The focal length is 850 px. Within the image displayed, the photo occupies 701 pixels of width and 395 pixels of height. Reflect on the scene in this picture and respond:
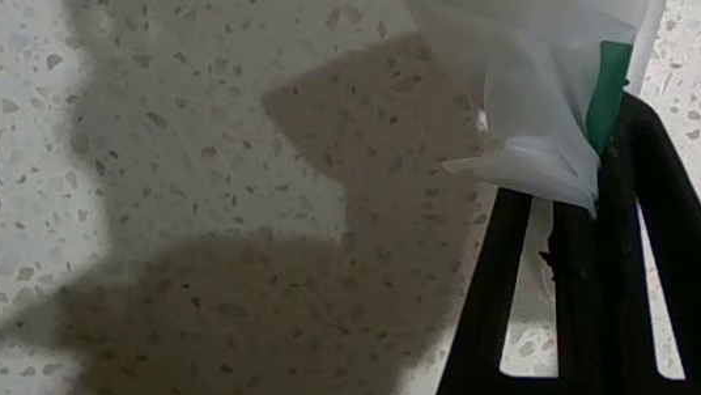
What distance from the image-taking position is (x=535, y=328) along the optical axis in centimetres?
22.3

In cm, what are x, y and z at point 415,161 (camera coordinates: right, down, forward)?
(1.8, -1.0, 23.2)

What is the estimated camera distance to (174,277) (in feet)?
0.796

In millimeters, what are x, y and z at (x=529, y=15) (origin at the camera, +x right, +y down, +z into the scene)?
(22, -22, 101)

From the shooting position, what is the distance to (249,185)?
23.6 cm

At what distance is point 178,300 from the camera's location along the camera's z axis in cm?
24.4

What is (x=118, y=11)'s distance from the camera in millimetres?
229

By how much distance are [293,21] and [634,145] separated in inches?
5.07

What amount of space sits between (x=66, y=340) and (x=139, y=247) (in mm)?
33

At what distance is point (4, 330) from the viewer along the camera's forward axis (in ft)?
0.814

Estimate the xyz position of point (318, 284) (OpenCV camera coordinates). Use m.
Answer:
(-0.008, 0.023, 0.240)

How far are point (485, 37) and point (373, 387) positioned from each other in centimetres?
16.0

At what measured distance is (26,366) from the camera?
0.250 m

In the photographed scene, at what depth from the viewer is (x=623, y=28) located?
10.1cm

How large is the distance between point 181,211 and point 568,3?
15.8 centimetres

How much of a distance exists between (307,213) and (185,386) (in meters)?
0.059

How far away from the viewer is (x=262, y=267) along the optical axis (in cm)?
24.0

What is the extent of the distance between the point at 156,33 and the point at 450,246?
0.095 metres
